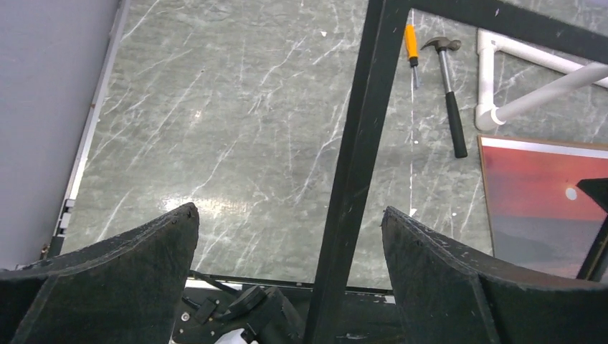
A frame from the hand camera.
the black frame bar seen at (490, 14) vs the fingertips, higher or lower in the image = higher
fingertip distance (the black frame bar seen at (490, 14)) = 0.202 meters
